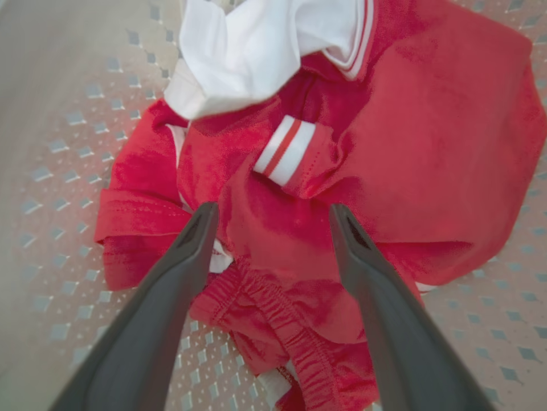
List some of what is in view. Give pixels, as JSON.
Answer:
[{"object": "red clothing", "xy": [414, 143]}]

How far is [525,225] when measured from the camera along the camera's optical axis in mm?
159

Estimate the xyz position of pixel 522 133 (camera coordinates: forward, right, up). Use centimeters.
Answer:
(15.8, 14.3, 4.1)

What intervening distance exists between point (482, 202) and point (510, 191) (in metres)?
0.02

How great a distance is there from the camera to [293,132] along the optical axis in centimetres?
13.7

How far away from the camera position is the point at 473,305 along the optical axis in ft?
0.54

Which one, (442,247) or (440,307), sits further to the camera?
(440,307)

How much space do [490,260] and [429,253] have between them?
1.65 inches

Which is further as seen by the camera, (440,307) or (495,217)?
(440,307)

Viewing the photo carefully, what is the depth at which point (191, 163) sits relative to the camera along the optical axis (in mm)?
135

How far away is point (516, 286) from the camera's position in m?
0.15

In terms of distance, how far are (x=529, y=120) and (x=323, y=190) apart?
130 millimetres

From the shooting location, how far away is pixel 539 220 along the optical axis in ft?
0.50

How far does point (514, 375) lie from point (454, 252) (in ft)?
0.20

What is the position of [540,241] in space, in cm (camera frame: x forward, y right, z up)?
(14.8, 14.2, -1.9)

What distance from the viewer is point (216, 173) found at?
0.446 ft

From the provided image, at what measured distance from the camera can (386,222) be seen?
5.55 inches
